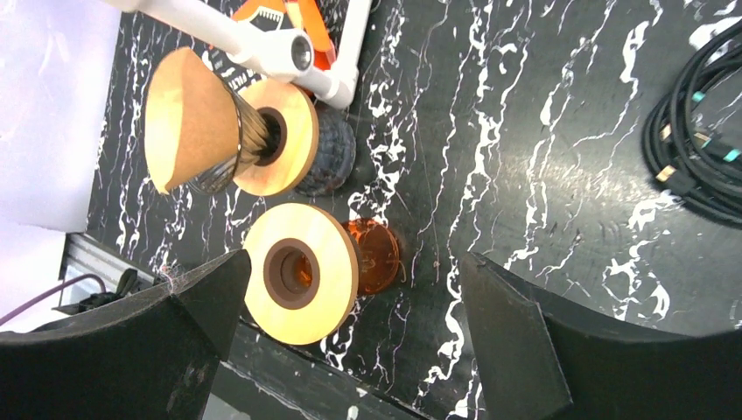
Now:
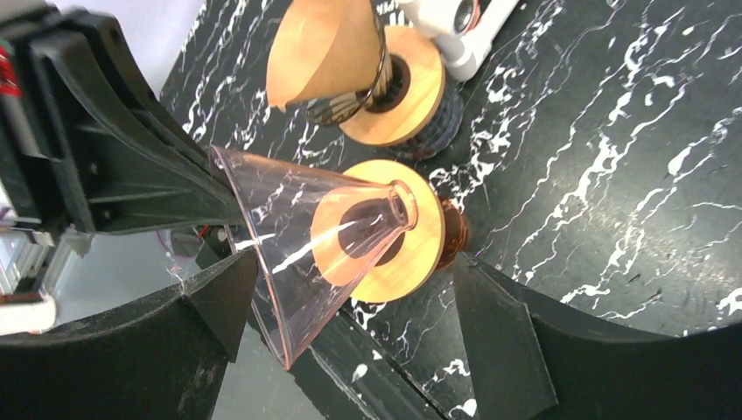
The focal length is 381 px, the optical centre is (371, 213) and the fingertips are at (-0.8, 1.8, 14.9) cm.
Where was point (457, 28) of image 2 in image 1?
[301, 67]
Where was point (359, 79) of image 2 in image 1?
[231, 140]
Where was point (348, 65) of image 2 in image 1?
[212, 132]
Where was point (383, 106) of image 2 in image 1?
[272, 155]
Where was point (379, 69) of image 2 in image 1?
[240, 126]
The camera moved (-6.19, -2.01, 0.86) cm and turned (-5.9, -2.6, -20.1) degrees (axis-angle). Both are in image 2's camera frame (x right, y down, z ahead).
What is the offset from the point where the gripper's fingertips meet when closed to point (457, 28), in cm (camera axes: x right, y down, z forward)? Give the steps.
Same point in image 1: (301, 67)
Lens distortion: small
Corrected for the turn = (301, 67) rotated by (5.9, 2.6, 20.1) degrees = (379, 8)
Parallax in x = 379 - 457 = -78 px
Pixels from centre = 379 - 371 = 8 px
Depth = (focal length * move right - pixels from centre * move ahead) / parallax = (381 * (-6.19) - 8 * 0.86) / (-78) = (-2358.39 - 6.88) / (-78) = -2365.27 / (-78) = 30.3 cm
Right of the camera = (x - centre x) * depth / focal length = (457 - 371) * 30.3 / 381 = 6.8 cm
Down from the camera = (y - centre y) * depth / focal length = (28 - 213) * 30.3 / 381 = -14.7 cm
From the fingertips = (right, down, depth) - fingertips = (6.8, -14.7, 30.3) - (-0.8, 1.8, 14.9) = (7.6, -16.5, 15.4) cm
Would closing now pinch that exact spot? no
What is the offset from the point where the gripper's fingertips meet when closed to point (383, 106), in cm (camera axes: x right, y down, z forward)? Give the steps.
Same point in image 1: (272, 155)
Lens distortion: small
Corrected for the turn = (272, 155) rotated by (5.9, 2.6, 20.1) degrees = (321, 87)
Parallax in x = 321 - 383 = -62 px
Pixels from centre = 321 - 371 = -50 px
Depth = (focal length * move right - pixels from centre * move ahead) / parallax = (381 * (-6.19) - (-50) * 0.86) / (-62) = (-2358.39 - (-43)) / (-62) = -2315.39 / (-62) = 37.3 cm
Right of the camera = (x - centre x) * depth / focal length = (383 - 371) * 37.3 / 381 = 1.2 cm
Down from the camera = (y - centre y) * depth / focal length = (106 - 213) * 37.3 / 381 = -10.5 cm
From the fingertips = (right, down, depth) - fingertips = (1.2, -10.5, 37.3) - (-0.8, 1.8, 14.9) = (2.0, -12.3, 22.4) cm
Would closing now pinch that exact spot? no
